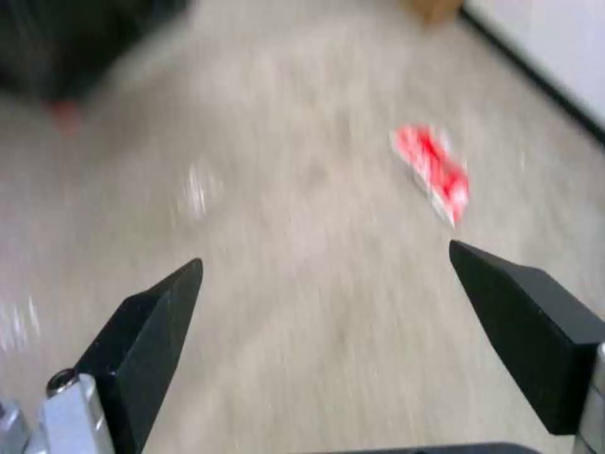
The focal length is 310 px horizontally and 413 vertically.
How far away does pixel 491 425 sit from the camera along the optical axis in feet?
1.262

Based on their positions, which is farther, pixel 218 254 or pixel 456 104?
pixel 456 104

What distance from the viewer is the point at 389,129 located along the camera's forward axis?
1.926 ft

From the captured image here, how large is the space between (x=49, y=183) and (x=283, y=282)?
0.845 ft

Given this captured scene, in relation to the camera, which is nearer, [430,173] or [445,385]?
[445,385]

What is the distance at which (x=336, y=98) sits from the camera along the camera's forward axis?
568 millimetres

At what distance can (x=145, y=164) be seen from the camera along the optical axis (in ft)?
1.212

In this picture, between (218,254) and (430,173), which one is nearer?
(218,254)

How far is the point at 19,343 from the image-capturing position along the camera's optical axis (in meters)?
0.255

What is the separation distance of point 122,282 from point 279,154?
24.0cm

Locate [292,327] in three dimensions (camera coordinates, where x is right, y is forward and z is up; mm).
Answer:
(-11, 347, -86)

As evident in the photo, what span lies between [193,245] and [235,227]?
5.2cm

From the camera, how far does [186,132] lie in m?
0.412

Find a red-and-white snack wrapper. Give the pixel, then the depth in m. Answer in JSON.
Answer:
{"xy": [435, 170], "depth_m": 0.580}

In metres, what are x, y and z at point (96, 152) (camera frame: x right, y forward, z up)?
(-0.235, 0.353, 0.061)

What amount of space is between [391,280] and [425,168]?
0.730 feet

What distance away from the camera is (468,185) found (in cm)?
59.8

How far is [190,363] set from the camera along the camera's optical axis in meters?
0.295
